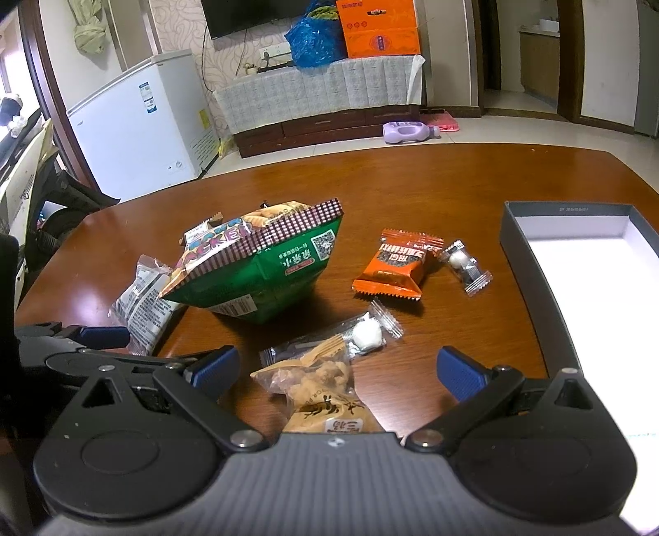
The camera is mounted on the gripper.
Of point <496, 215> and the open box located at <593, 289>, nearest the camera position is the open box located at <593, 289>.
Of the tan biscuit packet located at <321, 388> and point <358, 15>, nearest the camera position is the tan biscuit packet located at <321, 388>.
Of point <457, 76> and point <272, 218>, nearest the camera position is point <272, 218>.
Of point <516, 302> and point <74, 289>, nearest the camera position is point <516, 302>.
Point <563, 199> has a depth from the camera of 0.32 meters.
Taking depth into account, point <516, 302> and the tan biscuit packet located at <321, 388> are 0.18 meters apart.
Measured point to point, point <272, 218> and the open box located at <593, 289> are 0.29 meters apart.
